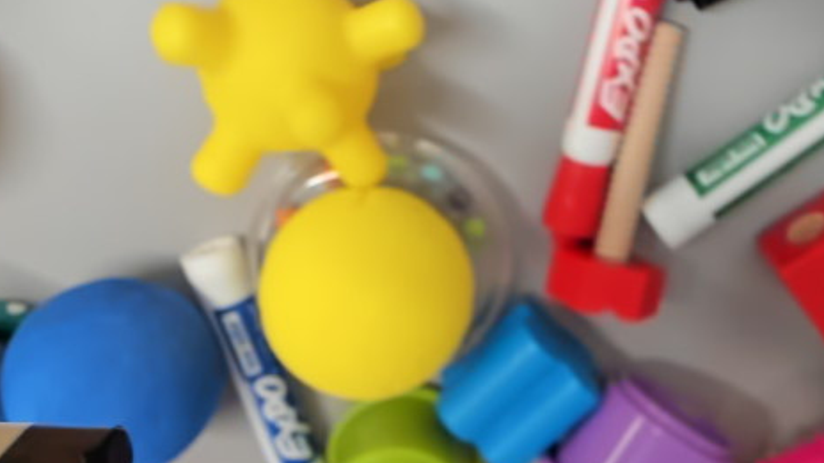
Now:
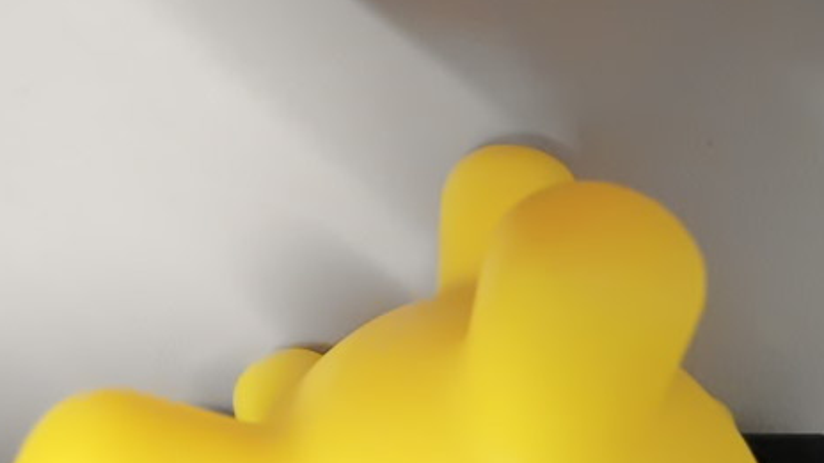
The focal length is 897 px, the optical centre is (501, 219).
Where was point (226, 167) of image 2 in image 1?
out of view
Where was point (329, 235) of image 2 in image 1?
out of view
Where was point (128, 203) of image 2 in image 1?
out of view
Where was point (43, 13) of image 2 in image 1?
out of view
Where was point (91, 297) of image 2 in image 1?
[137, 1]
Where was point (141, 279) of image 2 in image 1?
out of view
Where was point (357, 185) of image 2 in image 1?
out of view
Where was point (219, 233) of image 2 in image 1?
out of view
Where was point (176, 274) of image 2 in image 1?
out of view
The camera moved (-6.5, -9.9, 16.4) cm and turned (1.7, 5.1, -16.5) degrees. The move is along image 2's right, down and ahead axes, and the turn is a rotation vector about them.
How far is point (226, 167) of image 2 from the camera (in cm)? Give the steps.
In image 1: out of view, so can't triangulate
Depth by eye ~ 9.9 cm
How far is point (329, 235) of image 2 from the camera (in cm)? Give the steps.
In image 1: out of view, so can't triangulate
Depth by eye ~ 10.1 cm
